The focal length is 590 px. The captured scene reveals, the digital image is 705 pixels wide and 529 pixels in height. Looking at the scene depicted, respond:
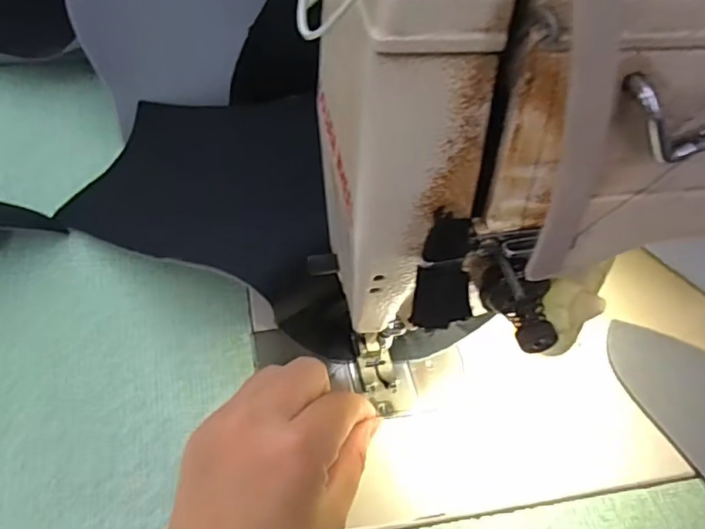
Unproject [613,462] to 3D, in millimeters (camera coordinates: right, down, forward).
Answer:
(132, 101, 305)

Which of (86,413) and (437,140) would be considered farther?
(86,413)

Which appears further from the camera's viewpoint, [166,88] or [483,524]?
[166,88]

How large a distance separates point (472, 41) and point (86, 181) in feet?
1.080

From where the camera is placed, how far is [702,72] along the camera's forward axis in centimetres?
16.2

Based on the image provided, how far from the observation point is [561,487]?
29.6 centimetres

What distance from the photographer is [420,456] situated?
0.998 ft

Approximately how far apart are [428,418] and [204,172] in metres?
0.215

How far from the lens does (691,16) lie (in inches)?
5.96

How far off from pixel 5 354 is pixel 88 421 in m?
0.067

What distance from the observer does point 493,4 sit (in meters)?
0.143

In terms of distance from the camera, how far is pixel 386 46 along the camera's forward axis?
5.75 inches

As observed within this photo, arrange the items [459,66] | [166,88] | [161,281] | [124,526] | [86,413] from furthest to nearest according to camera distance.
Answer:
[166,88] → [161,281] → [86,413] → [124,526] → [459,66]

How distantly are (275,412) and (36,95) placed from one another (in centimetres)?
36.2

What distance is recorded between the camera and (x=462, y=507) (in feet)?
0.950

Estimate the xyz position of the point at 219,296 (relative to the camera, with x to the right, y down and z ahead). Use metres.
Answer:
(-0.079, 0.019, 0.348)

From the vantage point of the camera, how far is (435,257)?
181 mm

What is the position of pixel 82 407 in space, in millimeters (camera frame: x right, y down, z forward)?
(-142, 75, 303)

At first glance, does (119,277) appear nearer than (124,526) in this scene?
No

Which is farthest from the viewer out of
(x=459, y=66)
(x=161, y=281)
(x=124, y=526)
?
(x=161, y=281)

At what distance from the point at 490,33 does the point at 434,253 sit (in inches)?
2.51

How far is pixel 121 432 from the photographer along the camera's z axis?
0.973ft
